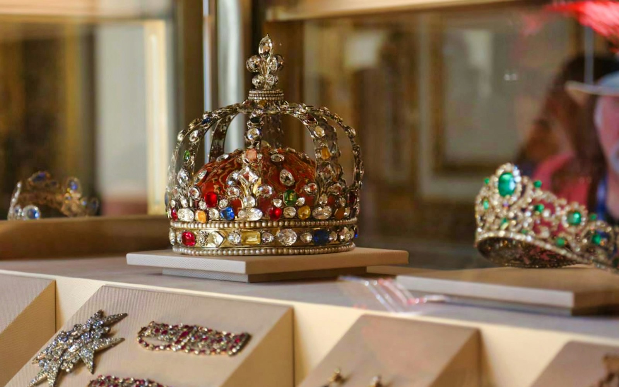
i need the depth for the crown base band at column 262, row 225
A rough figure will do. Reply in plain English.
Its depth is about 147cm.
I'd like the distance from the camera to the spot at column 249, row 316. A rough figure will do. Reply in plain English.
The camera is 132cm from the spot at column 249, row 316.
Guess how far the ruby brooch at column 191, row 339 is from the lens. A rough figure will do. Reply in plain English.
132cm, roughly.
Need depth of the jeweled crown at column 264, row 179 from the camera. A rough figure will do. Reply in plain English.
Close to 148cm.
